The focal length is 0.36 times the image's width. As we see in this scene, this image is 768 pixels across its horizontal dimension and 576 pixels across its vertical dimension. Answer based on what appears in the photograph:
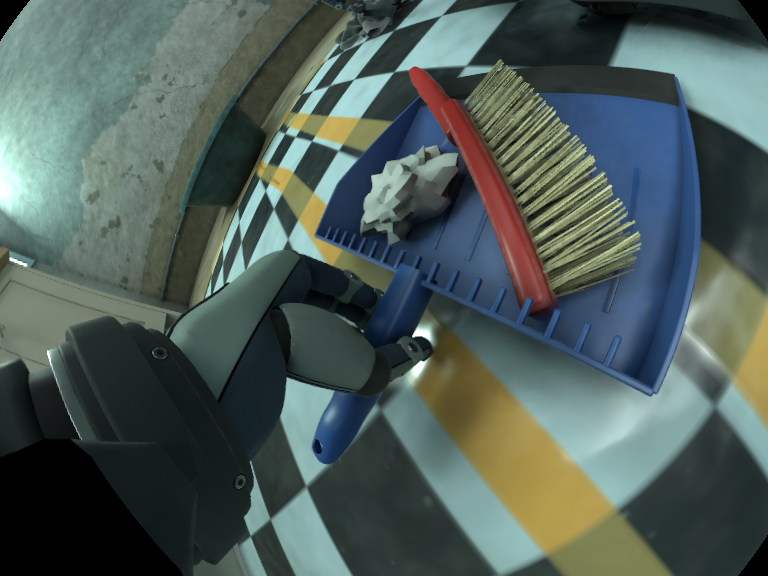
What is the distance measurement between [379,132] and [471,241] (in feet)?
0.675

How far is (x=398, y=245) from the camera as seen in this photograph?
0.714 feet

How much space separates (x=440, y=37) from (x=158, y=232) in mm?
1705

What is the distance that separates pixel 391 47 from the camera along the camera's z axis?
357 millimetres

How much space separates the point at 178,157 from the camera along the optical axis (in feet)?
3.527

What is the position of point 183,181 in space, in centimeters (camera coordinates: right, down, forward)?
(-111.2, -59.1, 116.3)

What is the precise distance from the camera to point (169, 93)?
0.847 m

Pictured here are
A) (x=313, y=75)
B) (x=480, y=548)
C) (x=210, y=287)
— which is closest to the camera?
(x=480, y=548)

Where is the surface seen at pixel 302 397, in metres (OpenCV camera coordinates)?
(-0.087, 0.117, 0.269)

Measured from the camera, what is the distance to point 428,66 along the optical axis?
26.0 cm

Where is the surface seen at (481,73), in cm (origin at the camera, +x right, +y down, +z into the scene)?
(9.4, -20.6, 19.6)

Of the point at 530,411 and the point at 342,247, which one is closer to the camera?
the point at 530,411

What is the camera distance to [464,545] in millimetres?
113

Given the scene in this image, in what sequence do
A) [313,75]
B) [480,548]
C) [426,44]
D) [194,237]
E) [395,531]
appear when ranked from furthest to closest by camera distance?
1. [194,237]
2. [313,75]
3. [426,44]
4. [395,531]
5. [480,548]

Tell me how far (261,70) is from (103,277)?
5.188ft

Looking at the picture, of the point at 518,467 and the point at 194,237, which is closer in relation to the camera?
the point at 518,467

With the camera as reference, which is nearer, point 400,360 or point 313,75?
point 400,360

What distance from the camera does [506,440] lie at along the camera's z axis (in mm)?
123

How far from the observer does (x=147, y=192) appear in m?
1.067

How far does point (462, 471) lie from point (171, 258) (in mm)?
1821

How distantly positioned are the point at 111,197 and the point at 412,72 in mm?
1740

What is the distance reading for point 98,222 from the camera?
3.103ft

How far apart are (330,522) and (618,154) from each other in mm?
368
